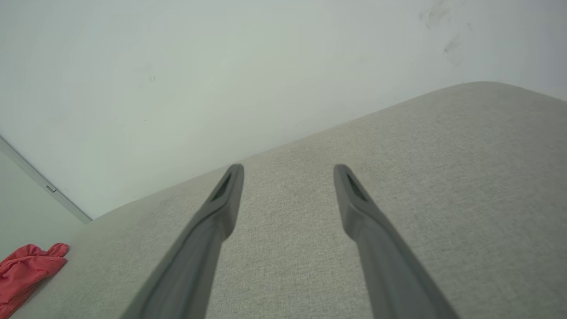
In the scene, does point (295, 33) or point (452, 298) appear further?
point (295, 33)

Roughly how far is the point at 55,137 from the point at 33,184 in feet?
0.765

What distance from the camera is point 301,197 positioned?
31.3cm

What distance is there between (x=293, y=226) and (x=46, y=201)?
1.064 m

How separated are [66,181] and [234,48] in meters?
0.842

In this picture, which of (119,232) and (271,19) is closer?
(119,232)

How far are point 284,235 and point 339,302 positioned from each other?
0.096 metres

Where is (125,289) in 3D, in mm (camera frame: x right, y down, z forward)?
(-221, 182, 307)

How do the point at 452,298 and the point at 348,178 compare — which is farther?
the point at 452,298

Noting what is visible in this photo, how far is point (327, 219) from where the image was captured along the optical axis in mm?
264

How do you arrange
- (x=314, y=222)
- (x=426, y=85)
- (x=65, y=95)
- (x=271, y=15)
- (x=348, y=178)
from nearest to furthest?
1. (x=348, y=178)
2. (x=314, y=222)
3. (x=271, y=15)
4. (x=426, y=85)
5. (x=65, y=95)

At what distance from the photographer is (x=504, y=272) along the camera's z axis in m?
0.160

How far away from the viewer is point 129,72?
0.620 m

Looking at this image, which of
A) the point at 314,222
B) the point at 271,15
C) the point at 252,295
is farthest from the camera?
the point at 271,15

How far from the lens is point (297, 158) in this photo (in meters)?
0.409

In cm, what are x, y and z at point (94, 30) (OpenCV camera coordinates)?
(-50.0, -34.0, 57.0)

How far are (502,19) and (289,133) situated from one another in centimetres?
60.2

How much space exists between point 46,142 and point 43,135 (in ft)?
0.088

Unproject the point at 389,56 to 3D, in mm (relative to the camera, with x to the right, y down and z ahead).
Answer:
(270, -262, 562)

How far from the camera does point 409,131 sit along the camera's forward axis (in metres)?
0.344

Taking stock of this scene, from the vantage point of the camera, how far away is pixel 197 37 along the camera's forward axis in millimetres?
566

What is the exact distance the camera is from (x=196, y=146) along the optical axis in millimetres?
726

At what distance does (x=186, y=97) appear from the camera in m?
0.645
